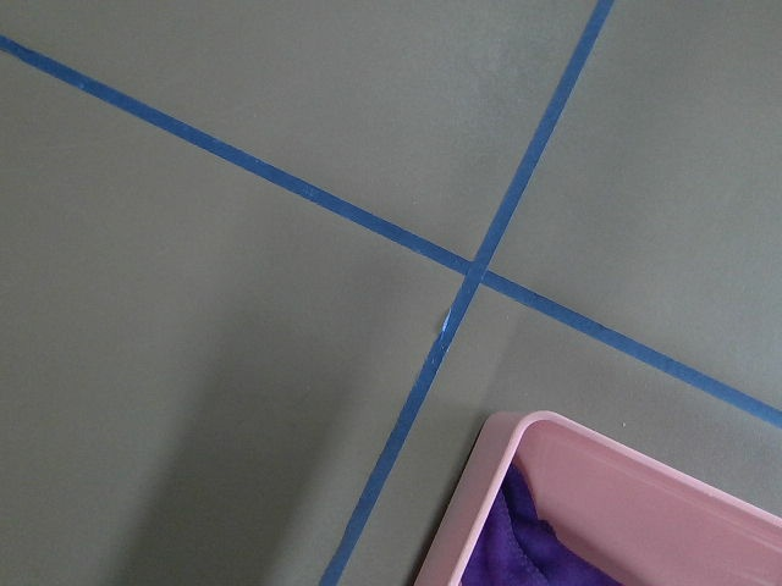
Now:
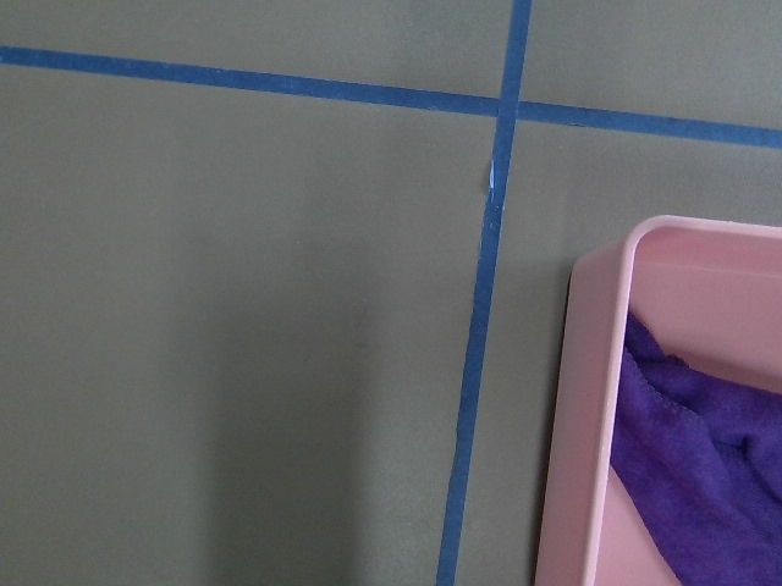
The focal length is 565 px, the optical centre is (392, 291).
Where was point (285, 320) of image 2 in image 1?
[234, 381]
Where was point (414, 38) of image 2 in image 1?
[421, 192]
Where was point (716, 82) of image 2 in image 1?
[643, 309]
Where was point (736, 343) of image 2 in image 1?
[599, 527]
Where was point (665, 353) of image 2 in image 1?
[539, 517]
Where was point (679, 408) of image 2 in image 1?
[533, 569]
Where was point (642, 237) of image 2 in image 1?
[533, 422]
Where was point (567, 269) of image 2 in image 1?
[482, 418]
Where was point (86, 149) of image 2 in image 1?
[122, 182]
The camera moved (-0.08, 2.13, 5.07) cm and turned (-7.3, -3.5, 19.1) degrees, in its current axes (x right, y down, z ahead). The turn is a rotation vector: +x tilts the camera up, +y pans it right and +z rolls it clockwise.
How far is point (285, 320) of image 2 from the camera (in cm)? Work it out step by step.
Same point in image 1: (234, 381)
Lens distortion: small
Without the rotation = (234, 381) rotated by (7.3, 3.5, -19.1) degrees = (297, 348)
Parallax in y = 348 - 320 = 28 px
Pixels from centre = 348 - 291 = 57 px
Depth = (focal length × move down - pixels from centre × move ahead) / parallax = (565 × 2.13 - 57 × 5.07) / 28 = (1203.45 - 288.99) / 28 = 914.46 / 28 = 32.7 cm
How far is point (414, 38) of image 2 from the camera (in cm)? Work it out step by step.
Same point in image 1: (421, 192)
Lens distortion: small
Without the rotation = (421, 192) rotated by (7.3, 3.5, -19.1) degrees = (409, 106)
Parallax in y = 106 - 38 = 68 px
Pixels from centre = 106 - 291 = -185 px
Depth = (focal length × move down - pixels from centre × move ahead) / parallax = (565 × 2.13 - (-185) × 5.07) / 68 = (1203.45 - (-937.95)) / 68 = 2141.4 / 68 = 31.5 cm
